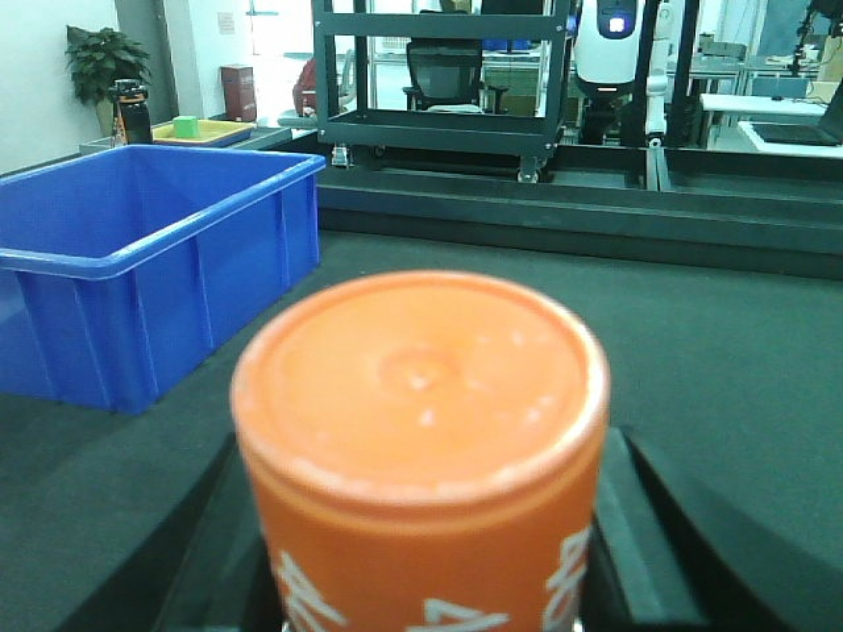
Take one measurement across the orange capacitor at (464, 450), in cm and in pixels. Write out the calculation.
Actual span ~ 4.5 cm
Opposite edges: (241, 450), (601, 450)
Span in the image = 601 - 241 = 360 px
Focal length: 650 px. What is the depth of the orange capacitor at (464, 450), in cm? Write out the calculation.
Depth = focal length * actual span / span in the image = 650 * 4.5 / 360 = 8.1 cm
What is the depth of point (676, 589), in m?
0.078
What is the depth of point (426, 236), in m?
1.135
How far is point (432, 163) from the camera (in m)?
2.001
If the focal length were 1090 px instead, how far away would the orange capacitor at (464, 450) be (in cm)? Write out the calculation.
Depth = focal length * actual span / span in the image = 1090 * 4.5 / 360 = 13.6 cm
